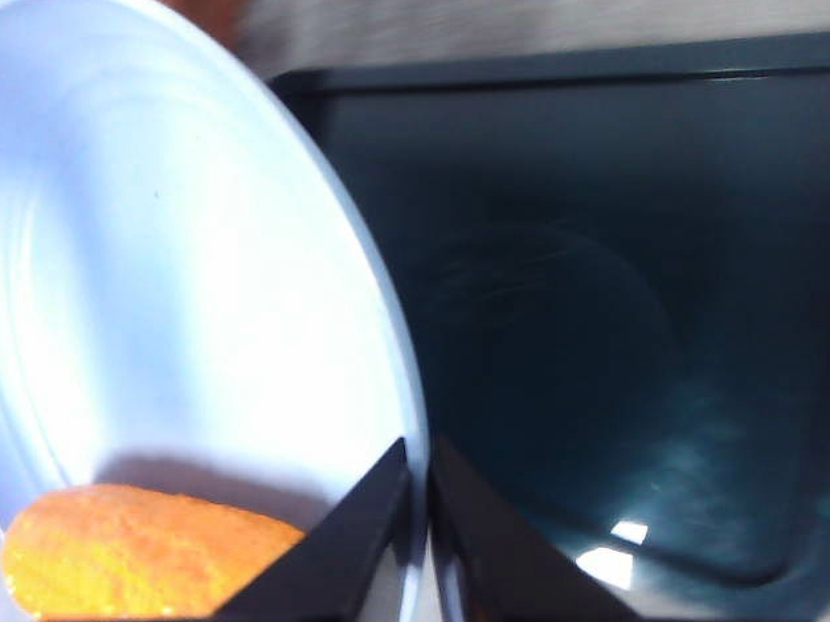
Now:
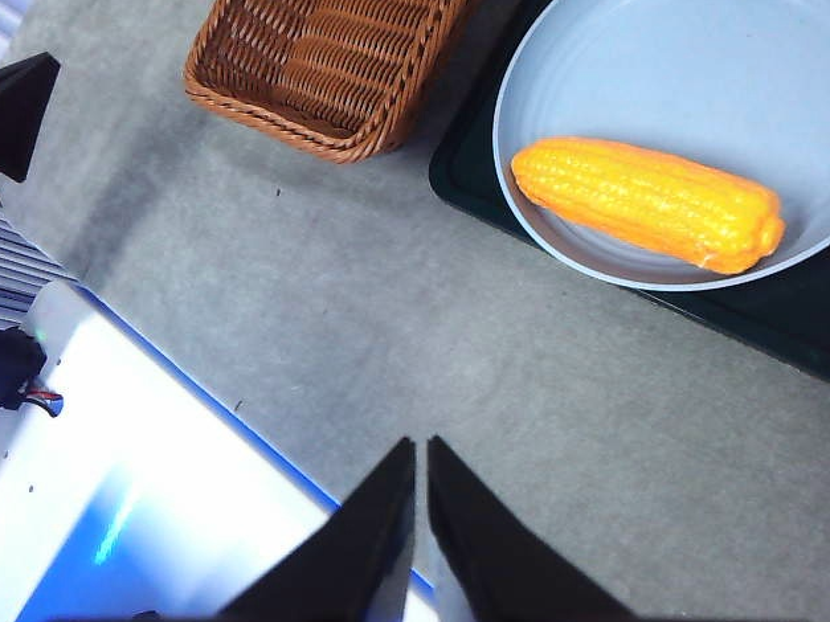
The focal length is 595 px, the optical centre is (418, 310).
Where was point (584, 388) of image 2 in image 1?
out of view
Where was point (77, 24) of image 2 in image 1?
out of view
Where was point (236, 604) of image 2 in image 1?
on the gripper
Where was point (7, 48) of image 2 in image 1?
out of view
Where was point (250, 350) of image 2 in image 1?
out of view
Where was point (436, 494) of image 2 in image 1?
on the gripper
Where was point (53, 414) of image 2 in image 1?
out of view
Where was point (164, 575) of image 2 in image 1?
out of view
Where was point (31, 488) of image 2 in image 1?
out of view
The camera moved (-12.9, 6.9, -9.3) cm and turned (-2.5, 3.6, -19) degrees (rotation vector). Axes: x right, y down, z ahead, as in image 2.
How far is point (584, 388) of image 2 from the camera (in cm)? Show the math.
Same point in image 1: out of view, so can't triangulate
Estimated depth ≈ 31.5 cm
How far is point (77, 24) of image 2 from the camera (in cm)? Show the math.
Same point in image 1: out of view, so can't triangulate
Estimated depth ≈ 62.0 cm
